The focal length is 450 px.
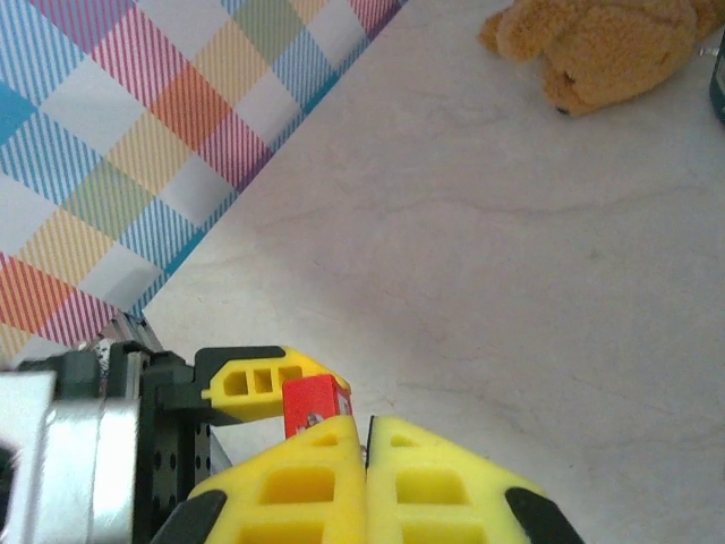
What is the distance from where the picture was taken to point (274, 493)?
0.070 m

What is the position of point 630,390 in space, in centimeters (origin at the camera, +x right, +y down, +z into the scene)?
(18.7, 8.0, 30.2)

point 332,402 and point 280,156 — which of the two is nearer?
point 332,402

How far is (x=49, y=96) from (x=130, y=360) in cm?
50.1

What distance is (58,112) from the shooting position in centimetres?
54.1

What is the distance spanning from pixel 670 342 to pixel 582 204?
5.44 inches

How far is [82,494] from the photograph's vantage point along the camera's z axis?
0.110m

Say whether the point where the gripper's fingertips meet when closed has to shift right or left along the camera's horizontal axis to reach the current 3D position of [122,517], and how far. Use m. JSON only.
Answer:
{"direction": "left", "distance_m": 0.061}

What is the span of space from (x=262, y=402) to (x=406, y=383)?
0.219 metres

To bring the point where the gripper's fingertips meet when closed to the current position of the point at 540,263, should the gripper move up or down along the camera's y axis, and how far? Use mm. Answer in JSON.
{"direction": "up", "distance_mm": 44}

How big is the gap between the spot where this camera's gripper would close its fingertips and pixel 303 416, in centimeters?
7.7

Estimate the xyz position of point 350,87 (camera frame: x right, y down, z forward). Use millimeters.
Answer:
(-10, -282, 673)

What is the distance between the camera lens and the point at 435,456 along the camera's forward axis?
0.073 metres

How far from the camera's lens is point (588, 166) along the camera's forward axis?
0.404 meters

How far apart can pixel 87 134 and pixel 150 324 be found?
26.5 cm

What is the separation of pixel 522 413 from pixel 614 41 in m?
0.303

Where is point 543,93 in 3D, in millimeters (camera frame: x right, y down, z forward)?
(200, -193, 474)

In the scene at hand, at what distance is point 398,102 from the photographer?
59.5 cm

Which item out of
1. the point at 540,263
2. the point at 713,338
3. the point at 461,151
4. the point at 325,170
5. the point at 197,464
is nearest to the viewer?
the point at 197,464

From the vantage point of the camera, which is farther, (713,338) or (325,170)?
(325,170)

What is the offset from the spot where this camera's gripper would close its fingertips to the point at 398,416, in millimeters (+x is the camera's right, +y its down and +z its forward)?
(33, 86, 285)

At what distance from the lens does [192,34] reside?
59.7 cm

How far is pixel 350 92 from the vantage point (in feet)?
2.191

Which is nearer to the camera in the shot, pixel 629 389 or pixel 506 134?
pixel 629 389

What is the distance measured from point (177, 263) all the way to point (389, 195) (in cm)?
39.1

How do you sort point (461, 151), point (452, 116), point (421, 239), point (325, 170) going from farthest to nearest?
point (325, 170)
point (452, 116)
point (461, 151)
point (421, 239)

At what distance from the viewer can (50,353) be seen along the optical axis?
25.65 inches
